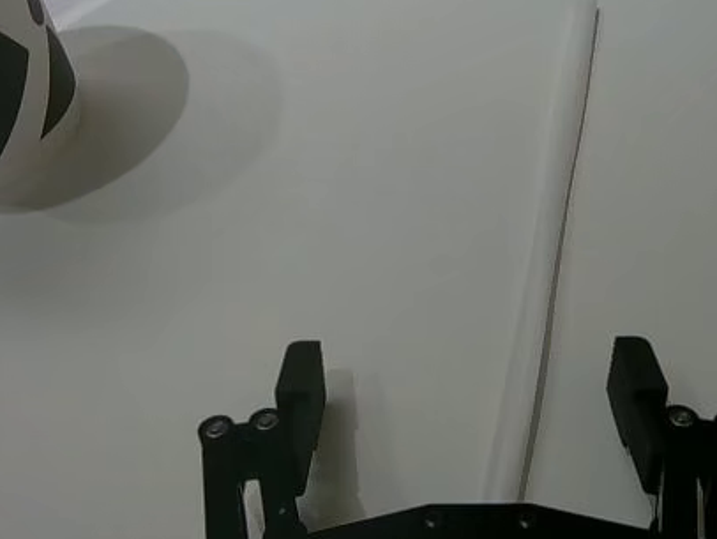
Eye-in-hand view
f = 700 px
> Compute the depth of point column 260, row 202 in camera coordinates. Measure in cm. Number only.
22.6
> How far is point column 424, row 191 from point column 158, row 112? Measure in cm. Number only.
10.2
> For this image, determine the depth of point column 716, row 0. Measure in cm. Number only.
25.3
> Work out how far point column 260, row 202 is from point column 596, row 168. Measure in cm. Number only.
10.9
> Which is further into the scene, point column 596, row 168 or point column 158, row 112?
point column 158, row 112
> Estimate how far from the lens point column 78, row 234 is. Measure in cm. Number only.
22.7
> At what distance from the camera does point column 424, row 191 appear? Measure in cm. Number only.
22.1
